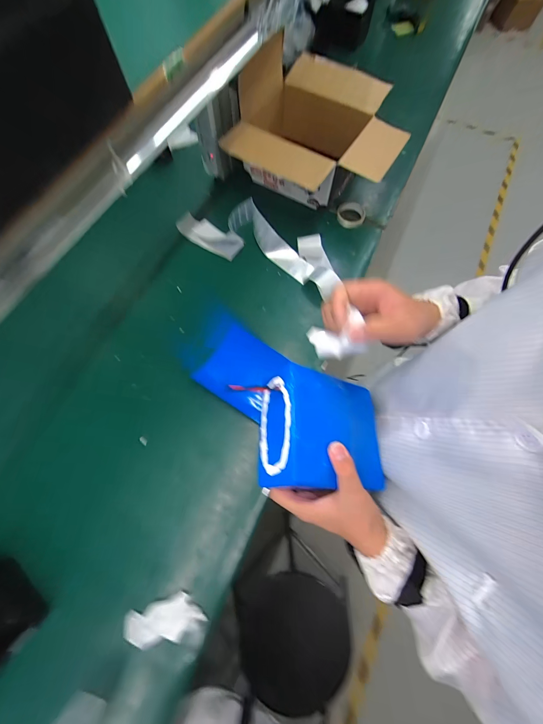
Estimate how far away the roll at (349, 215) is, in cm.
90.9
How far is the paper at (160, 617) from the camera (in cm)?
56.5
